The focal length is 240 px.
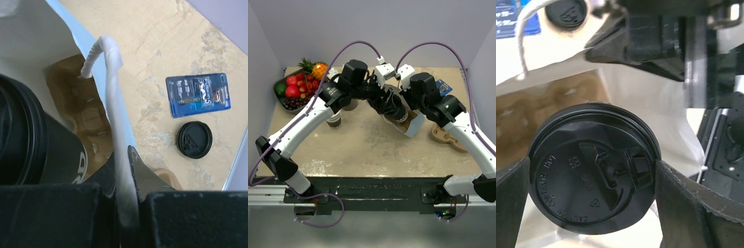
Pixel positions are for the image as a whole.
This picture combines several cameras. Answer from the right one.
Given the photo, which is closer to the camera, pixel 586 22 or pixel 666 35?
pixel 666 35

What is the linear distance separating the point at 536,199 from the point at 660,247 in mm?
379

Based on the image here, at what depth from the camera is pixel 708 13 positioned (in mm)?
75

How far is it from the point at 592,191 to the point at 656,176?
0.134 feet

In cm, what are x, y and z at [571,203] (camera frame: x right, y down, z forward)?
(-3.1, 5.1, 15.2)

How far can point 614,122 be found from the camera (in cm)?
14.3

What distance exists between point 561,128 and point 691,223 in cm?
8.5

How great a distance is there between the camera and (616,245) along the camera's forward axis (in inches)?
17.19

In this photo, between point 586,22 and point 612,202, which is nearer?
point 612,202

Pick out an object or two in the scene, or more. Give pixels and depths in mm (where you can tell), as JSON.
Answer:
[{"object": "brown carrier", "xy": [503, 125]}, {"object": "takeout coffee", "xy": [593, 180], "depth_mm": 149}]

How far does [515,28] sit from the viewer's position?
49.8cm

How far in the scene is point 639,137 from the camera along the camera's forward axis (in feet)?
0.474

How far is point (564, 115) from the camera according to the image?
14.3 cm

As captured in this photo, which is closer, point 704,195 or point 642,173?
point 704,195

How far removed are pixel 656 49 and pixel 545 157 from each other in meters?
0.094

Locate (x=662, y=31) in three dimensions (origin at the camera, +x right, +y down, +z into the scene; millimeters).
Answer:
(14, -31, 81)

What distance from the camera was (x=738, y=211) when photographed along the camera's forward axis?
0.073 meters

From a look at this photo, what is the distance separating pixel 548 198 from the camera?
5.91 inches
